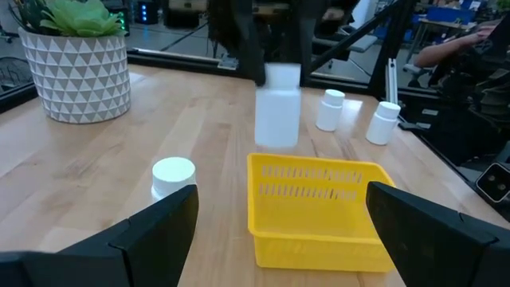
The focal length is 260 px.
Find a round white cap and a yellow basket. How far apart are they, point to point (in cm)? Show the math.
Round white cap: at (174, 168), depth: about 21.6 cm
Yellow basket: at (321, 202), depth: about 30.6 cm
Difference in the image plane: about 15.4 cm
Depth difference = 30.6 - 21.6 = 9.0 cm
Total distance = sqrt(difference in the image plane^2 + depth difference^2) = sqrt(15.4^2 + 9.0^2) = 17.8 cm
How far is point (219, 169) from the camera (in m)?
0.336
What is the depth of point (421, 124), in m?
0.761
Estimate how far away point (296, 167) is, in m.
0.289
